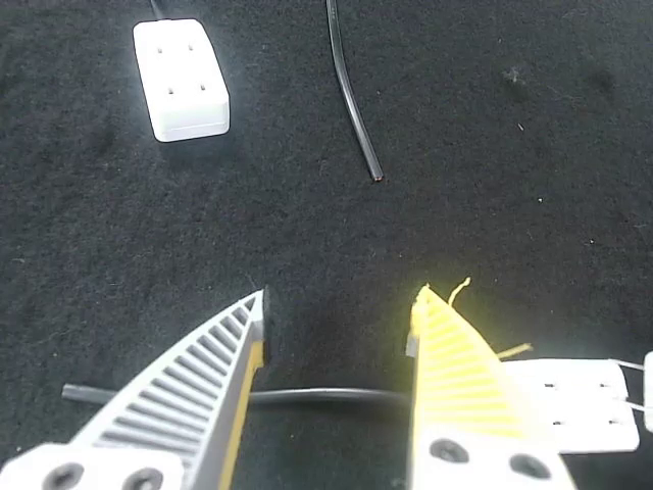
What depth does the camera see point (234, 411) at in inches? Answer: Approximately 4.1 in.
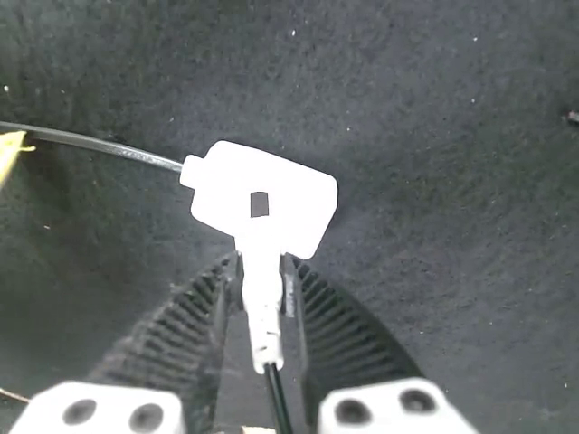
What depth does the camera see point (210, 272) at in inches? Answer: Approximately 4.7 in.
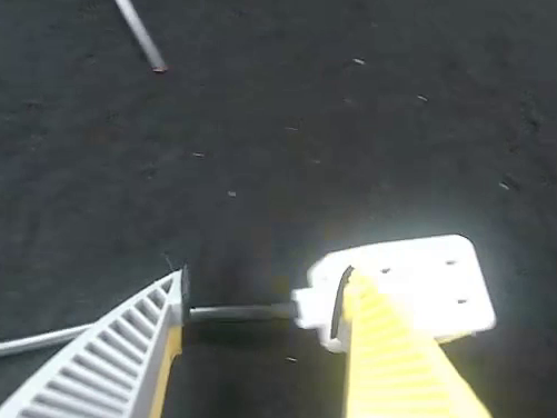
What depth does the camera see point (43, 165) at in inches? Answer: Approximately 6.2 in.
